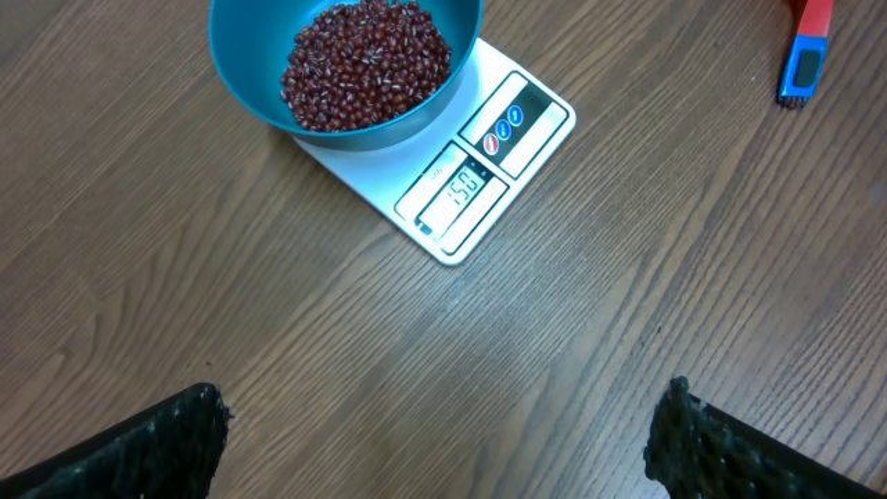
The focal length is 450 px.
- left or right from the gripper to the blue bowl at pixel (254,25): Left
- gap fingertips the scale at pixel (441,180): 25 cm
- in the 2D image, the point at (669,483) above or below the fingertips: Below
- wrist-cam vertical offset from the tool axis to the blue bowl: Up by 8 cm
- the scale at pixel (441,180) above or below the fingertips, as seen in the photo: Above
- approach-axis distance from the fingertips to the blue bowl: 26 cm
